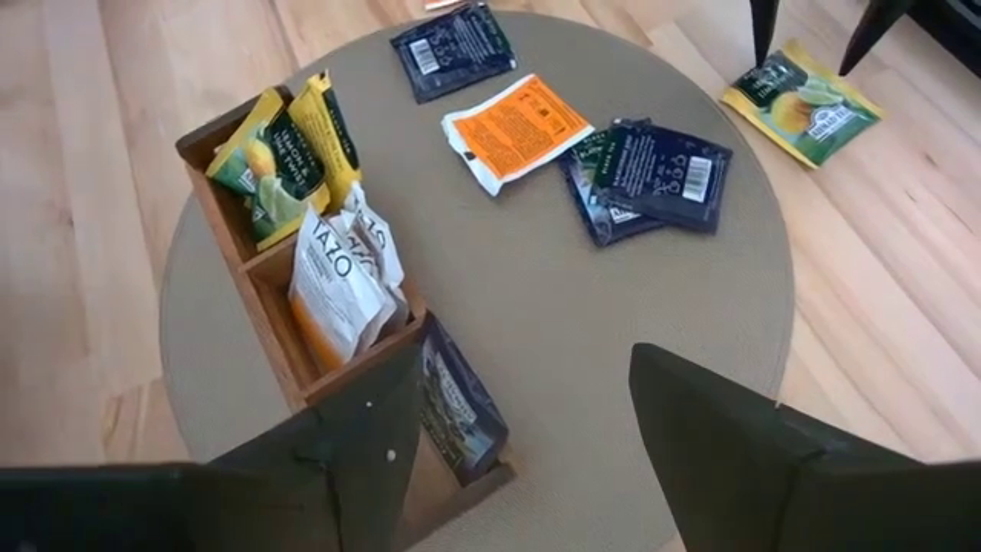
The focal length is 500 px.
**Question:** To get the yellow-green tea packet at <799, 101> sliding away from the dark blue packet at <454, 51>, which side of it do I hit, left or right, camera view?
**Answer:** left

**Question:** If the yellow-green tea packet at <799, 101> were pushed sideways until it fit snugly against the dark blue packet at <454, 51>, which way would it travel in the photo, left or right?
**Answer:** left

